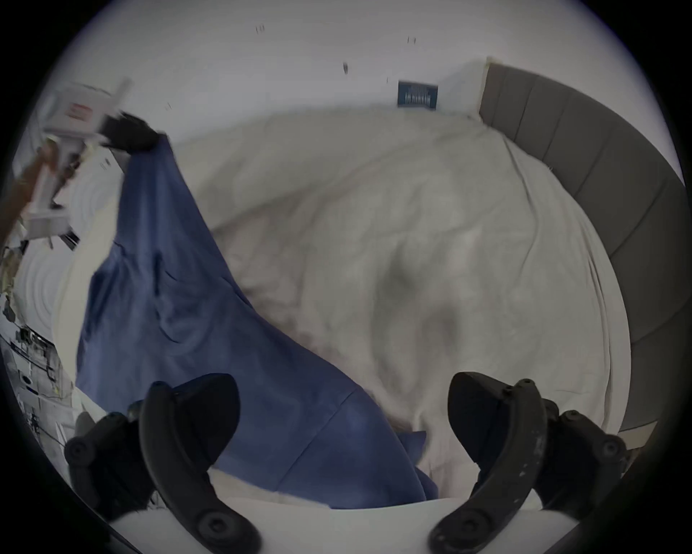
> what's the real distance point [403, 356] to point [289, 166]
I get 36.9 cm.
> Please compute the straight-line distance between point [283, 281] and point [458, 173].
The distance is about 33.7 cm.
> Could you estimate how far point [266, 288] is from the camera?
Around 21.5 cm.
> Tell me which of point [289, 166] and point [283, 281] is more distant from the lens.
Point [289, 166] sits farther back.
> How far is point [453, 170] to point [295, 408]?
They're about 41.1 cm apart.
